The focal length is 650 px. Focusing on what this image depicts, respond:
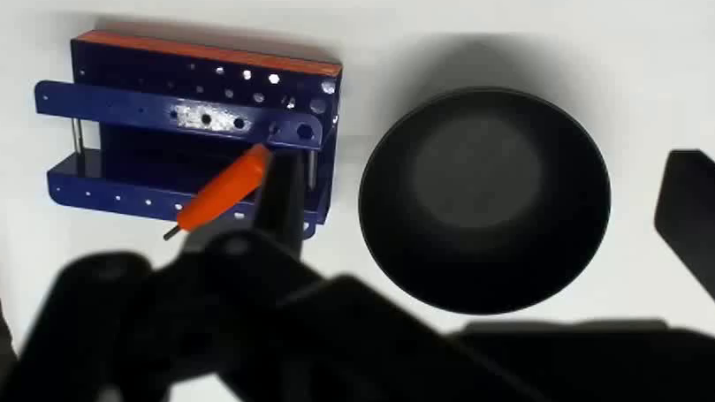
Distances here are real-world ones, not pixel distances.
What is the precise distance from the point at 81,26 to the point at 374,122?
0.221 m

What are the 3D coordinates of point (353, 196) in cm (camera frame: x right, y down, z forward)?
(-0.2, -0.4, 49.1)

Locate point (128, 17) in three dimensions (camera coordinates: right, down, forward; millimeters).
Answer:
(-162, -130, 457)

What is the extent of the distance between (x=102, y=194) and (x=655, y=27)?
0.386m

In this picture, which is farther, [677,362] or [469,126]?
[469,126]

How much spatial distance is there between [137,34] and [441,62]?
21.8 cm

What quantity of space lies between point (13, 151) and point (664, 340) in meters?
0.523

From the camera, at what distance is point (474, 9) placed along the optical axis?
0.426 m

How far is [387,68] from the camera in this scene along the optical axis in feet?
1.485

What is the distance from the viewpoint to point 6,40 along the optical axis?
0.477m

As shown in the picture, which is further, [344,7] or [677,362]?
[344,7]

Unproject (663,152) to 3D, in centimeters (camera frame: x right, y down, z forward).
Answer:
(21.6, -3.4, 45.1)

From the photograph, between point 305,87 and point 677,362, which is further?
point 305,87

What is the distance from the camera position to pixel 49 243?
54.0cm

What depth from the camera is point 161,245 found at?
20.63 inches

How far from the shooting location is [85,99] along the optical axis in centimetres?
42.8

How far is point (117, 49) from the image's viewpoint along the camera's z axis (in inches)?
16.65

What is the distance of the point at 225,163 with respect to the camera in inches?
17.82

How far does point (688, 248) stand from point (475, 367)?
0.092m

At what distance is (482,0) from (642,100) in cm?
13.1

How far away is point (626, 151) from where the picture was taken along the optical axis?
453 mm
